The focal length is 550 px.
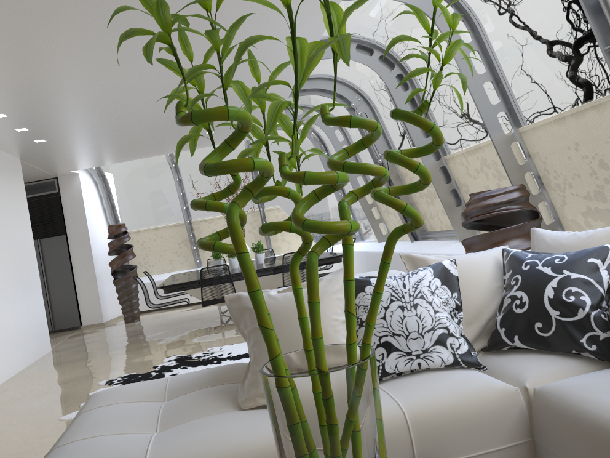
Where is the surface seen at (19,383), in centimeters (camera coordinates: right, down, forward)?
(-317, 171, 606)

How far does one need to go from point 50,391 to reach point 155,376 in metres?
1.12

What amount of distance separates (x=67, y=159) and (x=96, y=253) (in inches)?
91.3

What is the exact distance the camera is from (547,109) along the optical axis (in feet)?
14.7

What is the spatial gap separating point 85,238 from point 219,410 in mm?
8846

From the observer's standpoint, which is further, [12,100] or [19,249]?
[19,249]

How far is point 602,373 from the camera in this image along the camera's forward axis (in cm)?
192

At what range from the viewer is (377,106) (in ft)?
25.0

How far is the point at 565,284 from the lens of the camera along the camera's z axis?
2252 millimetres

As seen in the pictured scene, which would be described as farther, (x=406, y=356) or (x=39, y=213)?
(x=39, y=213)

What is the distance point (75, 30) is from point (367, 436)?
409cm

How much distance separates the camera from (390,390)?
216cm

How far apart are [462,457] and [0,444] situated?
3.47m

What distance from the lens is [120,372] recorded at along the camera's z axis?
5749 millimetres

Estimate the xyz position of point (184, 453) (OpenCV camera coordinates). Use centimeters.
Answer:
(-41, 77, 187)

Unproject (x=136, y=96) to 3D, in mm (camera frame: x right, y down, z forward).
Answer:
(-1841, -1452, 5974)

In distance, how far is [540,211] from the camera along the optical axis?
16.7ft

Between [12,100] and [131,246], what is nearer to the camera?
[12,100]

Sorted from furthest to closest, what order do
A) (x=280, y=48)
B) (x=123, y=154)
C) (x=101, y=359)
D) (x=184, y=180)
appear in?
(x=184, y=180)
(x=123, y=154)
(x=101, y=359)
(x=280, y=48)

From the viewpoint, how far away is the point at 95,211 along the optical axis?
1070 cm

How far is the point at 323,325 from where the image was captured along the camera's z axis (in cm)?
230

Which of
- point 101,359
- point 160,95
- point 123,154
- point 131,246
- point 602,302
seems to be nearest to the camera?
point 602,302

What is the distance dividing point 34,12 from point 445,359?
11.2 ft
